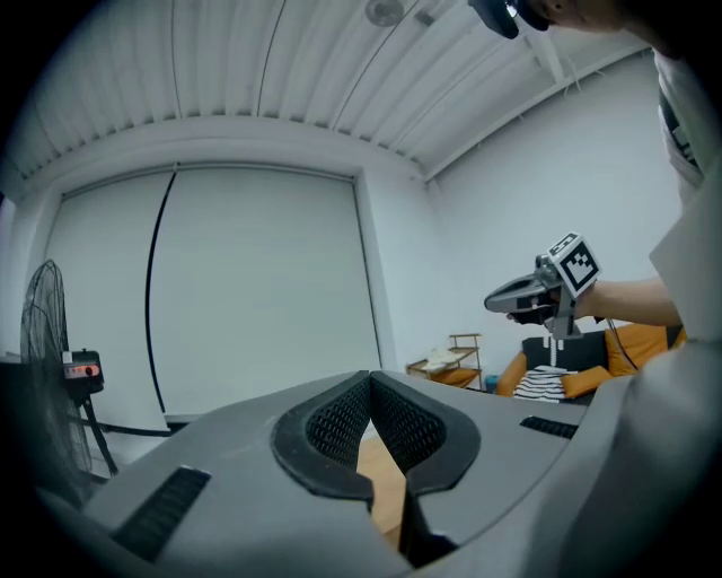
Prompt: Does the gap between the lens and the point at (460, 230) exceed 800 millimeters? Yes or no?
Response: yes

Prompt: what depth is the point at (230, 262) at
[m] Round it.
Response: The depth is 1.00 meters.

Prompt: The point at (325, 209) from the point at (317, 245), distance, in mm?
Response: ~380 millimeters

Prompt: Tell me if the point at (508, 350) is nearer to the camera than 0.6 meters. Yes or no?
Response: no

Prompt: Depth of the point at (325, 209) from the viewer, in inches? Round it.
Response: Depth: 57 inches.

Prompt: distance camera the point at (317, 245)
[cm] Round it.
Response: Maybe 135 centimeters.

